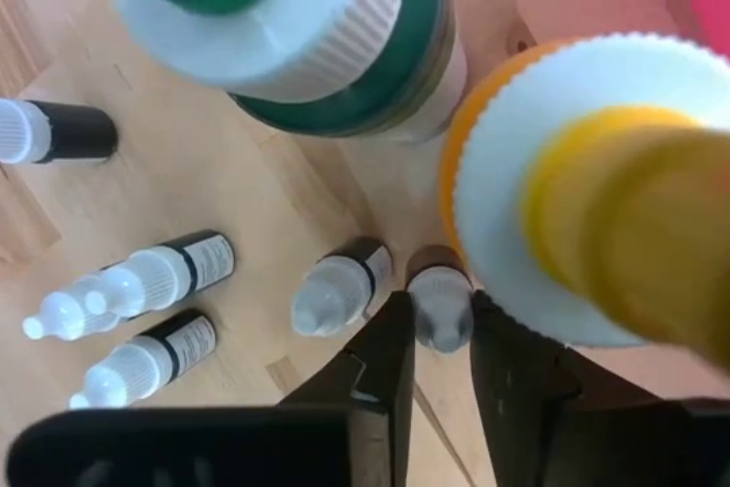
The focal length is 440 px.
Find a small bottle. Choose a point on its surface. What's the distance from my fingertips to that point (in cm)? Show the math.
Where the fingertips would meet: pixel (450, 318), depth ≈ 10.9 cm
Small bottle: pixel (168, 349), depth ≈ 13.7 cm
Forward = object depth - fingertip depth = 13.7 - 10.9 = 2.8 cm
Right of the fingertips ≈ -8.5 cm
Down from the fingertips ≈ 1.5 cm
Distance = sqrt(forward^2 + right^2 + down^2) = sqrt(2.8^2 + (-8.5)^2 + 1.5^2) = 9.1 cm
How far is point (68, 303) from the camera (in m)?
0.117
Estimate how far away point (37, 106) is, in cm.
12.7
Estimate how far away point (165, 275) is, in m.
0.120
